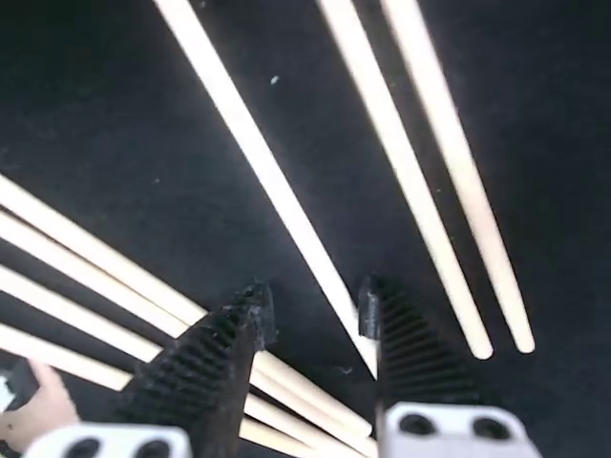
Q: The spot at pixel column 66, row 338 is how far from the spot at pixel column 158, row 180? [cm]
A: 6.5
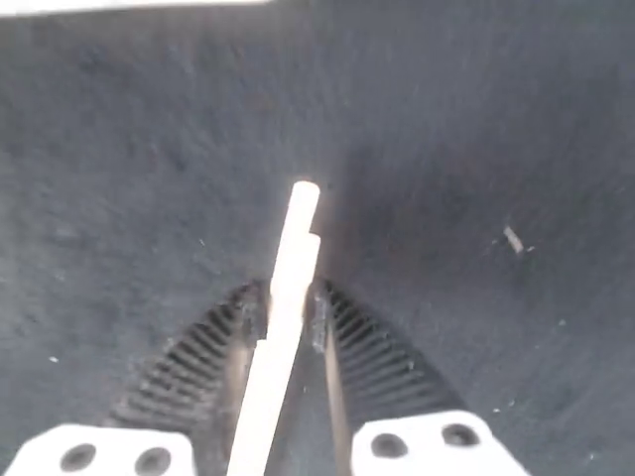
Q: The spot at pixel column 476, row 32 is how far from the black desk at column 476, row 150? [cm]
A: 2.9
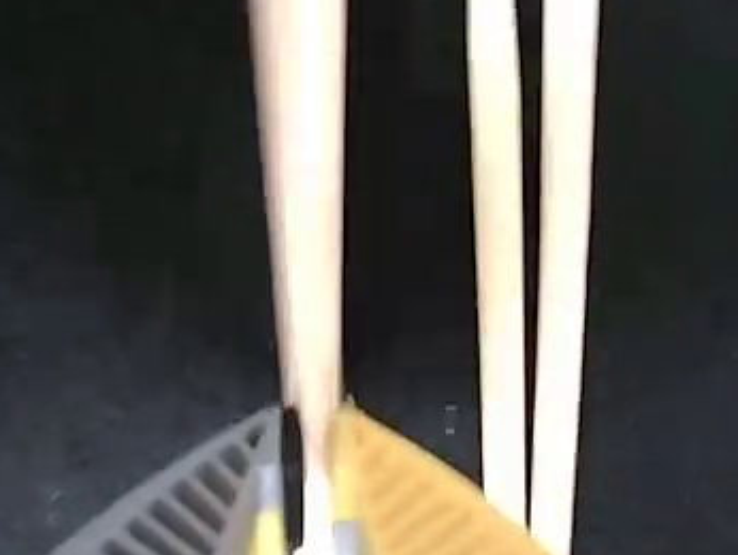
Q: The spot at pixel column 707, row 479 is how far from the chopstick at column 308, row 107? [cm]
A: 8.0
